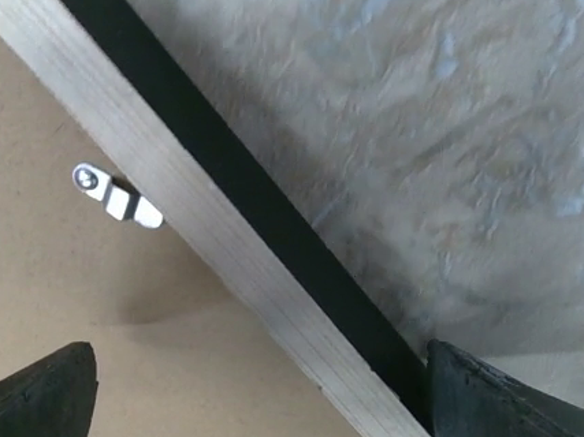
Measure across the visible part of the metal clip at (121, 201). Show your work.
Actual size: about 2.4 cm
Opposite edges: (76, 169), (157, 227)
Apparent size = sqrt((157 - 76)^2 + (227 - 169)^2) = 100 px
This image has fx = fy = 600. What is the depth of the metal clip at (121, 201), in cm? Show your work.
Distance = focal length * actual size / apparent size = 600 * 2.4 / 100 = 14.4 cm
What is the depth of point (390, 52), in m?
0.115
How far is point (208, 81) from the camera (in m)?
0.127
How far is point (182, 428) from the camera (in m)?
0.188
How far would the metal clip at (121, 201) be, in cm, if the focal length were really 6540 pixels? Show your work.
Distance = focal length * actual size / apparent size = 6540 * 2.4 / 100 = 157.0 cm
